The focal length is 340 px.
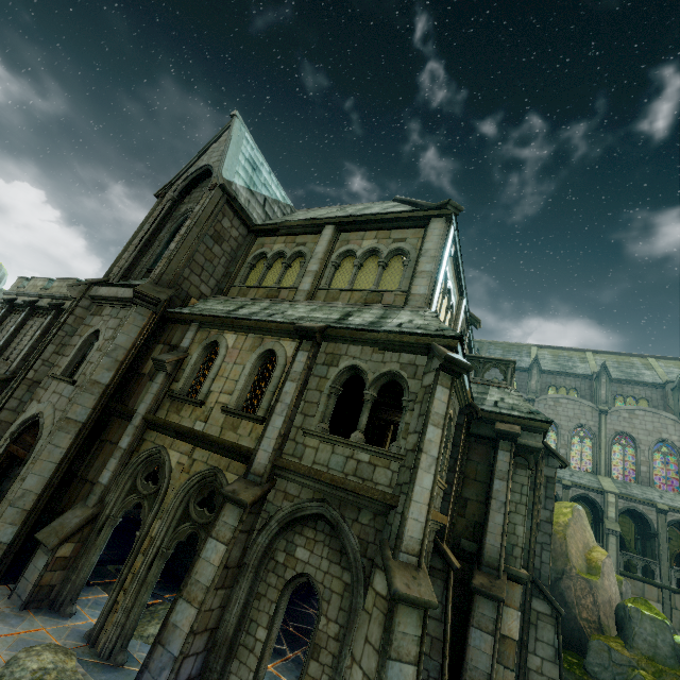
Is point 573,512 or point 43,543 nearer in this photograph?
point 43,543

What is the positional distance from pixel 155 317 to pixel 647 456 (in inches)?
1567

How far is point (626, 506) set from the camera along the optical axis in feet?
88.3

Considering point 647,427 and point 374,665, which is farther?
point 647,427

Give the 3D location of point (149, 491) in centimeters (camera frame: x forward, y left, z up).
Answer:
(918, 515, -409)

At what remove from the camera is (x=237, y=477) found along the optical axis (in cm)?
821

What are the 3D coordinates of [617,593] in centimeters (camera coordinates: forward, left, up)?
(1281, -1047, -955)

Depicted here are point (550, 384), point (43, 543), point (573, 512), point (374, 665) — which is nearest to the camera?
point (374, 665)

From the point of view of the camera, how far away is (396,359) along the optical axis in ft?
26.6

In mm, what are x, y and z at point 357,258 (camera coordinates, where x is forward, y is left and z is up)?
(12289, -634, 2938)

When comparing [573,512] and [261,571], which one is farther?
[573,512]

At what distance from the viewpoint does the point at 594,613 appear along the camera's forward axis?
1151 cm

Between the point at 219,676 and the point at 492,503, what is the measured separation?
777cm

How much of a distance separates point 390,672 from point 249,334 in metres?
8.29

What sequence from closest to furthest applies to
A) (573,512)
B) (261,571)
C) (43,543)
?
(261,571)
(43,543)
(573,512)

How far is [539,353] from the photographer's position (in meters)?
44.2

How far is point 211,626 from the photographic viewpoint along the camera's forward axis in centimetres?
659

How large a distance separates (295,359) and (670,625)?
1414cm

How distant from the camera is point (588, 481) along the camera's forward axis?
29.0 metres

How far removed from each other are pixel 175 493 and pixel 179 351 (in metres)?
4.60

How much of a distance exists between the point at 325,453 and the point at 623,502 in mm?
31805

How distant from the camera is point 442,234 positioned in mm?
11086

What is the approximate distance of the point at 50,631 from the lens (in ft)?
24.9
